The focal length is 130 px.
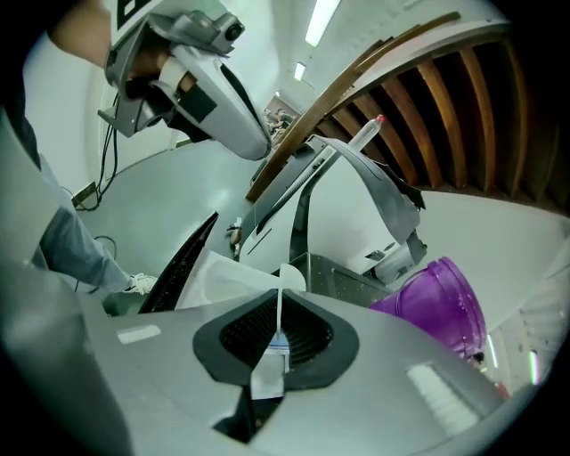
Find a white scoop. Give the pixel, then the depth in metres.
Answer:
(290, 280), 0.119 metres

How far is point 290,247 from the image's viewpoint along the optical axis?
1.635 feet

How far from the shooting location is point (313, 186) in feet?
1.607

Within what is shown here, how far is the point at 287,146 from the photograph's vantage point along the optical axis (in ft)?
4.295

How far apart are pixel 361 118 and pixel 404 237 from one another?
112.4cm

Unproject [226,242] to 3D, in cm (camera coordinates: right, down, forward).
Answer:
(-49.5, 16.7, 112.1)

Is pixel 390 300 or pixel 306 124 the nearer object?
pixel 390 300

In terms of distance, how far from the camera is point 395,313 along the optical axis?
137 millimetres

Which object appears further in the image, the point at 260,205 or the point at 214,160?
the point at 214,160

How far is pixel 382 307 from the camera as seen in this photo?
0.167 meters

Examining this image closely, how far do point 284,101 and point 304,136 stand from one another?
142.19 inches

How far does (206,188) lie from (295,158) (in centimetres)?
120.3

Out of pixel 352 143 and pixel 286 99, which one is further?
pixel 286 99

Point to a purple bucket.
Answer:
(441,303)

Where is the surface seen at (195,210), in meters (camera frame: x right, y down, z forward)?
(-0.832, -0.123, 1.144)

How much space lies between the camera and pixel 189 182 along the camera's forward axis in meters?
1.311

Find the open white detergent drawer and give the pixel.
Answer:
(218,272)

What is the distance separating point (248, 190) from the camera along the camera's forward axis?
6.051 ft

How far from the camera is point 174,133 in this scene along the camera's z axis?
51.57 inches

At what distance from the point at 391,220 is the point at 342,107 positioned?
3.735ft
